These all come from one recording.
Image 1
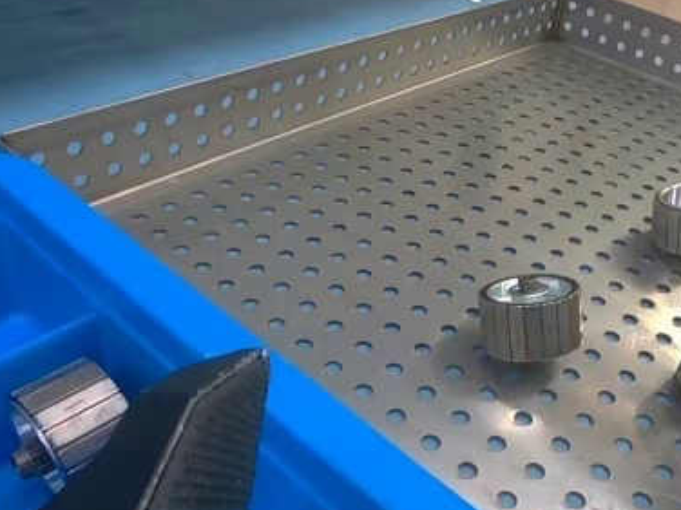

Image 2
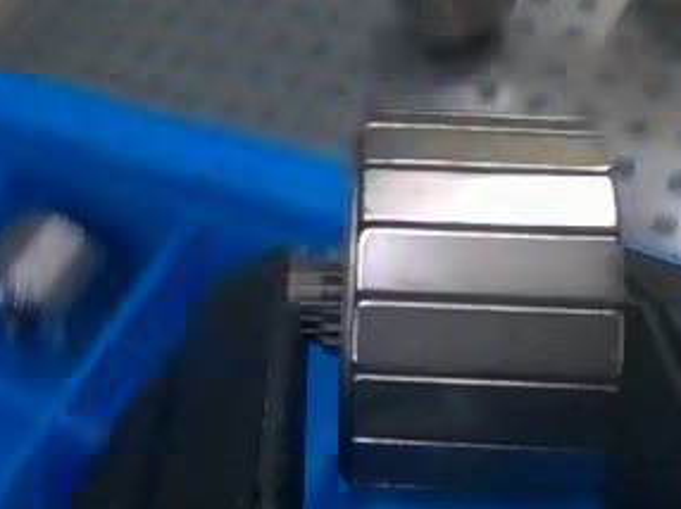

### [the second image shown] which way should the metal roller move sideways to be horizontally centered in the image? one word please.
left

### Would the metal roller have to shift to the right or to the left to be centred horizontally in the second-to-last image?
left

